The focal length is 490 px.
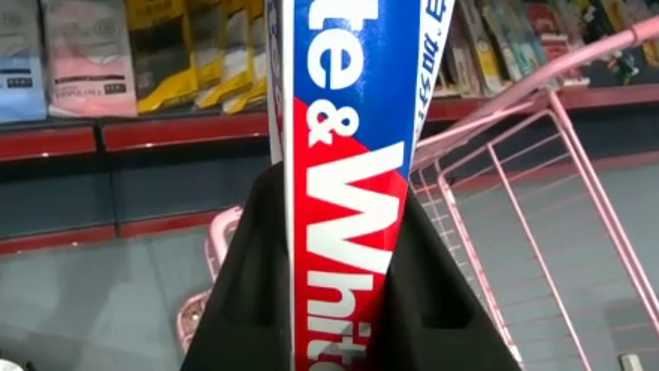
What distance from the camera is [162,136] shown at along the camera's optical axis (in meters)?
0.75

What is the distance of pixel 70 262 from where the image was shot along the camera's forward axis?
3.466ft

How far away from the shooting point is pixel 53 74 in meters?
0.66

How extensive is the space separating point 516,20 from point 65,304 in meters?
1.15

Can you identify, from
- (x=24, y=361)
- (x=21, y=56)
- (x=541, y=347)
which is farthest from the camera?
(x=541, y=347)

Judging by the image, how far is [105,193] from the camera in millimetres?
1065

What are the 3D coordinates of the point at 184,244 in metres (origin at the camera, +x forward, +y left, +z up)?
(1.173, 0.362, -0.150)

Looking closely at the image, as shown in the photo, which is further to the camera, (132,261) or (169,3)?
(132,261)

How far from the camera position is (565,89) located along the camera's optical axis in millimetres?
1073

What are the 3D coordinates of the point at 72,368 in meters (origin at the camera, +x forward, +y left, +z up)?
(0.999, 0.565, -0.403)

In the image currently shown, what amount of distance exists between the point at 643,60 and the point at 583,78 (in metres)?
0.23

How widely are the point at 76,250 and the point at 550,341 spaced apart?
4.297ft

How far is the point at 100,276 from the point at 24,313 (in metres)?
0.17

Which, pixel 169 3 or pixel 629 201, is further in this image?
pixel 629 201

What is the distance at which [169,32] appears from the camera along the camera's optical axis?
74.8 centimetres

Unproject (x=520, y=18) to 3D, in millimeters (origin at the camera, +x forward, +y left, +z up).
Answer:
(1044, -390, 342)

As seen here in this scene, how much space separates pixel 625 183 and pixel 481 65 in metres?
1.12

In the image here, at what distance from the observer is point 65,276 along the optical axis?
3.423ft

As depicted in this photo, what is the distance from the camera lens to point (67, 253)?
3.481 ft

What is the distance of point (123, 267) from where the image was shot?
110.3cm

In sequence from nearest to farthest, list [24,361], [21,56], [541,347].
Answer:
[21,56]
[24,361]
[541,347]

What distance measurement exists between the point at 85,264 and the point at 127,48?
0.59 meters

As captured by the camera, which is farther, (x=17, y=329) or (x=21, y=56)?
(x=17, y=329)
